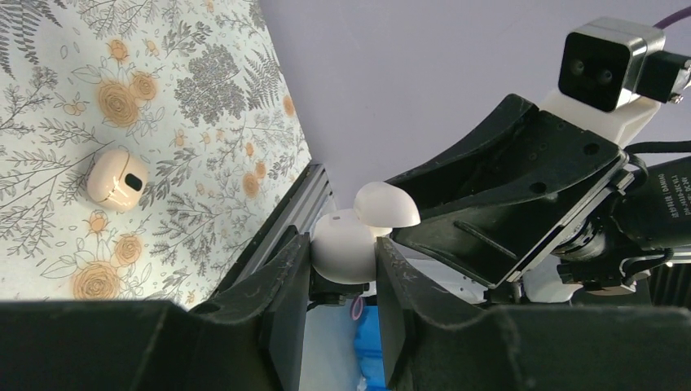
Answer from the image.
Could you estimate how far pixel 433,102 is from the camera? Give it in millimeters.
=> It's 675 mm away.
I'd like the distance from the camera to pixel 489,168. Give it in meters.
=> Depth: 0.224 m.
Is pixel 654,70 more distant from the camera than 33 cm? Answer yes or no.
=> no
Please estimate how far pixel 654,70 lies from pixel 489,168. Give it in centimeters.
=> They're about 9.6 cm apart.
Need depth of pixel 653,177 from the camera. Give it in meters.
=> About 0.228 m.
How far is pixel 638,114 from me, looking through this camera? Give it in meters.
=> Depth: 0.196 m.
